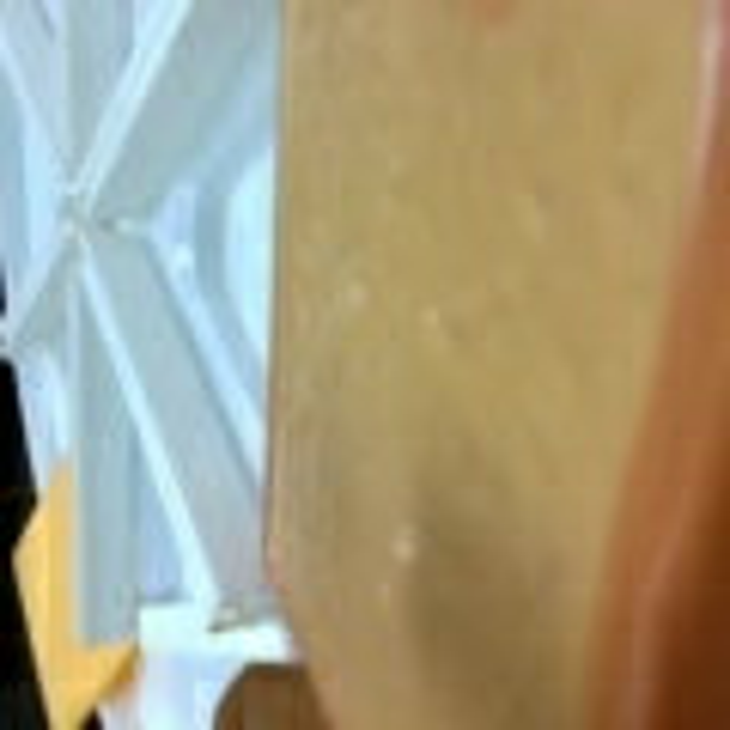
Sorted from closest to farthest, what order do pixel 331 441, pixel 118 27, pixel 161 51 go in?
pixel 331 441
pixel 161 51
pixel 118 27

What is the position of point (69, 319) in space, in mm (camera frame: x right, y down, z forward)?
(-62, -14, 177)

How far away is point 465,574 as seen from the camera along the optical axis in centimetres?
6.4

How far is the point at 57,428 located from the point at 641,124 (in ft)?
0.78

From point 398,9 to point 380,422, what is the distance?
33 mm

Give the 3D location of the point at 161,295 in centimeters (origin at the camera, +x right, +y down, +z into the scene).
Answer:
(-3.9, -1.7, 15.6)

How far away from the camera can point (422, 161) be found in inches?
2.72

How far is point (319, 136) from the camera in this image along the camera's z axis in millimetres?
94

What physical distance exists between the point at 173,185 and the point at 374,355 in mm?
90

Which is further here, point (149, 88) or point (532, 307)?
point (149, 88)

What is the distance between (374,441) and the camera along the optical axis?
8.0 cm

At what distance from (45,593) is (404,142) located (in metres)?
0.20

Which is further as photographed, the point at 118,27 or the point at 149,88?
the point at 118,27

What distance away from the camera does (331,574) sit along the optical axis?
3.67 inches

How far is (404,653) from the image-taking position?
0.07m

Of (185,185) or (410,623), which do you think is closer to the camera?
(410,623)

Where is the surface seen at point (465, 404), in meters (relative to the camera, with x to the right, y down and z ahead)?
(0.005, 0.001, 0.063)

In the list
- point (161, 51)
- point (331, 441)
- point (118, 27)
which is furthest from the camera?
point (118, 27)

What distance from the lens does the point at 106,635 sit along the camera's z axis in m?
0.19

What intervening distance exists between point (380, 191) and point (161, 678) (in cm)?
16.5

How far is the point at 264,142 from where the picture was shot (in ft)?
0.46

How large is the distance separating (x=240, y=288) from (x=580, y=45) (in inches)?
4.22

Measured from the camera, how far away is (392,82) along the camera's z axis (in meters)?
0.07
